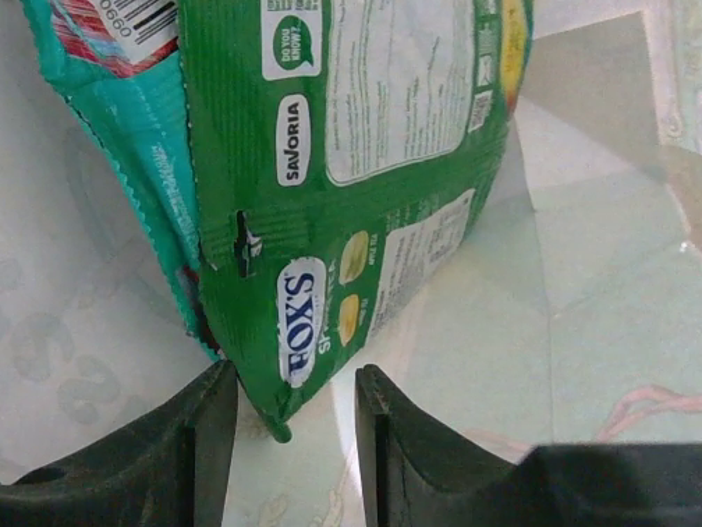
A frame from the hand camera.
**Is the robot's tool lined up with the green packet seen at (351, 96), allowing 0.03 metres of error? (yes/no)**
No.

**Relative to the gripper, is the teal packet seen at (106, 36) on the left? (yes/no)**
Yes.

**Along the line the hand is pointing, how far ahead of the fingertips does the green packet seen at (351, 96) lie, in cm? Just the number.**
4.5

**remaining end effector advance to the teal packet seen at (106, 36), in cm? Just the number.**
1.9

